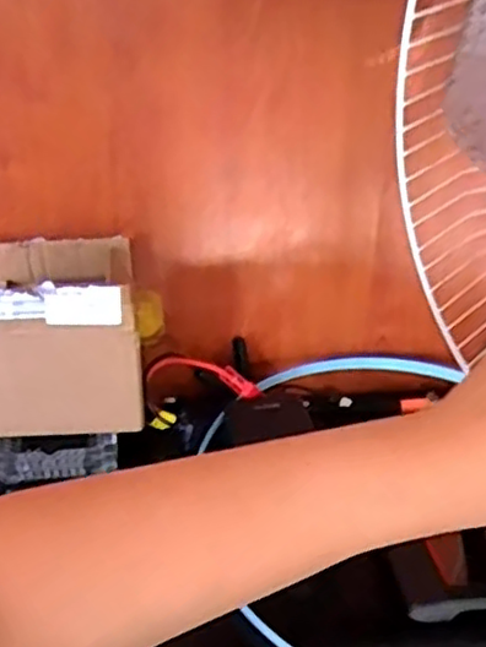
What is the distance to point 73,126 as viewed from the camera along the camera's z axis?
835mm

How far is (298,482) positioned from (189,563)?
0.176 ft

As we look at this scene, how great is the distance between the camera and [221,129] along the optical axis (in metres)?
0.848

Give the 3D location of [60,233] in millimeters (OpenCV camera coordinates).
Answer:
(-204, -98, 888)

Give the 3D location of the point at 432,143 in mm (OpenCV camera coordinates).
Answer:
(80, -75, 353)

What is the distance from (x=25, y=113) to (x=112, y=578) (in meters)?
0.627

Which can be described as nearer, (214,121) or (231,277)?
(214,121)

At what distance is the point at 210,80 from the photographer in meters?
0.821

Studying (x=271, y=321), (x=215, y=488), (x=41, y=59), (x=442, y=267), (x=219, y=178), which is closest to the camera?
(x=215, y=488)

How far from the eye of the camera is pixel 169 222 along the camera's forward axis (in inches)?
35.29

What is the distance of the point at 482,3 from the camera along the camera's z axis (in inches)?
11.78

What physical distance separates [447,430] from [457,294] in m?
0.108

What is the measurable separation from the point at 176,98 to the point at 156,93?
0.020 metres

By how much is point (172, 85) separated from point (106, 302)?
228 mm

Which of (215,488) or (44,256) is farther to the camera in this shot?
(44,256)

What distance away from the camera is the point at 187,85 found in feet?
2.707

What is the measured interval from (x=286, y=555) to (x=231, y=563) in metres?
0.022

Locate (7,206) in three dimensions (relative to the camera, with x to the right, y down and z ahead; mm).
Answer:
(-255, -124, 863)

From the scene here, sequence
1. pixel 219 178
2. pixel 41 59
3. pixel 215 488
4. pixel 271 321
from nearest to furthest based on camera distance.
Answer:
pixel 215 488 < pixel 41 59 < pixel 219 178 < pixel 271 321

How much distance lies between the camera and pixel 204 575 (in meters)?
0.299

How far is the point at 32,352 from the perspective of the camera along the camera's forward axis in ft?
2.661

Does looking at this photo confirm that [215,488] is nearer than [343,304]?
Yes

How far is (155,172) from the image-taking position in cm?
86.9
